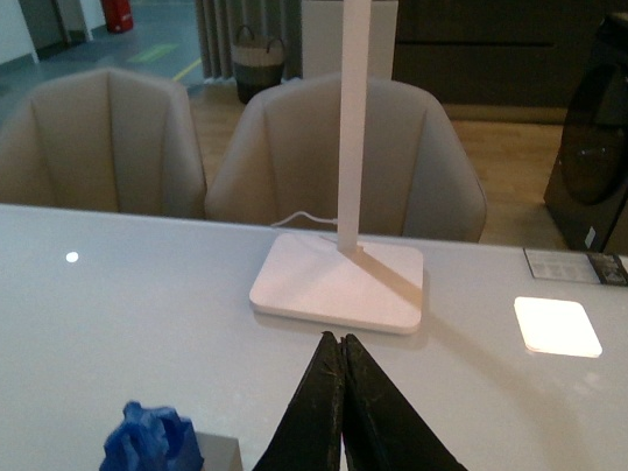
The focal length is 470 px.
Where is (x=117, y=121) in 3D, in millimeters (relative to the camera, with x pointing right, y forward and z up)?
(-401, 935, 232)

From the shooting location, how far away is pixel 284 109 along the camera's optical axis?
845mm

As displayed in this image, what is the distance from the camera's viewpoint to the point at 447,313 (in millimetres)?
596

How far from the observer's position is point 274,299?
58.5 cm

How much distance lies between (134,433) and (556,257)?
630 millimetres

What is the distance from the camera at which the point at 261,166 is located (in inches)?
33.25

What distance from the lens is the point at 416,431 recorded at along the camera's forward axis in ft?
0.23

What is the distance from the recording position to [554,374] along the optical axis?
51.8cm

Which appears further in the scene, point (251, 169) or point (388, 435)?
point (251, 169)

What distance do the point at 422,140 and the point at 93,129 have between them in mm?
653

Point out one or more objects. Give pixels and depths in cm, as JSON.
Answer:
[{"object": "small printed card", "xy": [572, 267], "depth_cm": 66.3}]

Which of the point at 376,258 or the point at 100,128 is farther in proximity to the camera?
the point at 100,128

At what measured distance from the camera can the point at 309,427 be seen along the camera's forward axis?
70mm

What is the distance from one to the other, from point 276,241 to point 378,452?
2.028 feet

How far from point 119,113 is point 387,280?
0.66m

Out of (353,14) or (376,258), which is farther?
(376,258)

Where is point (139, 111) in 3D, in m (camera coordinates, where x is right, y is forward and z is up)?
(-0.347, 0.914, 0.247)

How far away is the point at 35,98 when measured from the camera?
3.013ft
